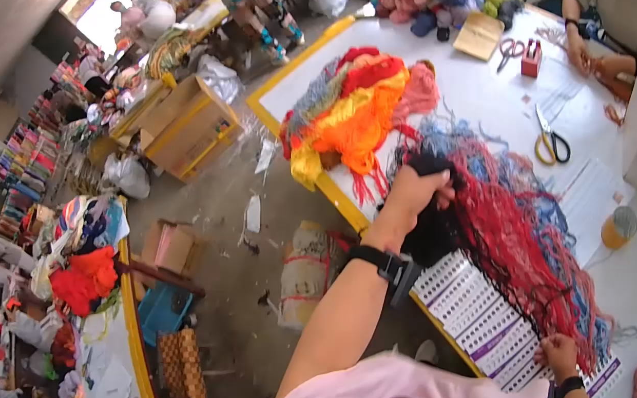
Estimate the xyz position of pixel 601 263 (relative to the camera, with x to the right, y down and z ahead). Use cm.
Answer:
(72.6, 16.5, 54.8)

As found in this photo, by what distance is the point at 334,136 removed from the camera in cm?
95.6

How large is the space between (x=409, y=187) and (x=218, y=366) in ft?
5.696

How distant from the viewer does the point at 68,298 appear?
133.8 cm

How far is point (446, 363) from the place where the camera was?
1.162 m

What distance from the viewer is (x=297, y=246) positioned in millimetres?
1183

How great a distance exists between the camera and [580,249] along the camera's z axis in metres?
0.568

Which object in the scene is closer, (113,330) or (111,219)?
(113,330)

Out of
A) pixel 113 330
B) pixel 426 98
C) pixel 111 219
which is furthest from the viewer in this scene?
pixel 111 219

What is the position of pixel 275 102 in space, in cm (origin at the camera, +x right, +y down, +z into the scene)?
(-18.7, -42.6, 134.7)

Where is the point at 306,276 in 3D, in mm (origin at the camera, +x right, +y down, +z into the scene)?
(-43, 280, 1128)

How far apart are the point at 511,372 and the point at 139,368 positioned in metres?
1.317

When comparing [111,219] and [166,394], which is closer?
[166,394]

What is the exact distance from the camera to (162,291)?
72.47 inches

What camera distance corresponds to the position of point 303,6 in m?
3.501

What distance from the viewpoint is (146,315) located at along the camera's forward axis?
1.826 meters

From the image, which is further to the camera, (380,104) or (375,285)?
(380,104)

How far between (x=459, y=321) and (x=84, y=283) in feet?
5.824

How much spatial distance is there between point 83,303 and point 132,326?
0.515 metres

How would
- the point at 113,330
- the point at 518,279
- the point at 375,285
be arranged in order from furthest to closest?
the point at 113,330 → the point at 518,279 → the point at 375,285

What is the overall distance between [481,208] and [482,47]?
0.645 m

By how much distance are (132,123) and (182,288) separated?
1.807 meters

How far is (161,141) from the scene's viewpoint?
2251mm
